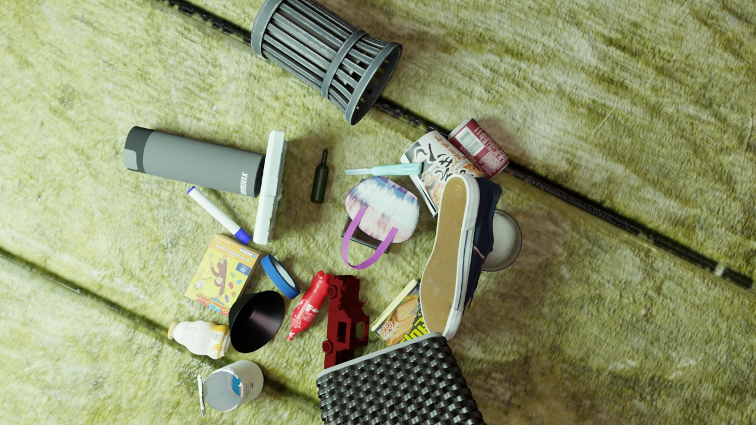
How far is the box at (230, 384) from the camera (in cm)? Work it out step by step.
Edge pixels: (199, 399), (263, 375)
True size ≈ 12.0 cm
Apparent size = √((263 - 199)² + (399 - 375)²) = 68 px
Focal length ≈ 540 px
Distance from the camera = focal length · true size / apparent size = 540 · 12.0 / 68 = 95.3 cm
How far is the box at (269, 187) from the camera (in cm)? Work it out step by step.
Edge pixels: (280, 130), (262, 244)
True size ≈ 20.7 cm
Apparent size = √((280 - 262)² + (244 - 130)²) = 115 px
Distance from the camera = focal length · true size / apparent size = 540 · 20.7 / 115 = 97.2 cm
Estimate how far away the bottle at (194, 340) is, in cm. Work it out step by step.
Edge pixels: (168, 329), (229, 344)
True size ≈ 11.6 cm
Apparent size = √((229 - 168)² + (344 - 329)²) = 63 px
Distance from the camera = focal length · true size / apparent size = 540 · 11.6 / 63 = 99.4 cm
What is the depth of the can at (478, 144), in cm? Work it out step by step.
Edge pixels: (458, 125), (501, 170)
True size ≈ 11.8 cm
Apparent size = √((501 - 458)² + (170 - 125)²) = 62 px
Distance from the camera = focal length · true size / apparent size = 540 · 11.8 / 62 = 102.8 cm
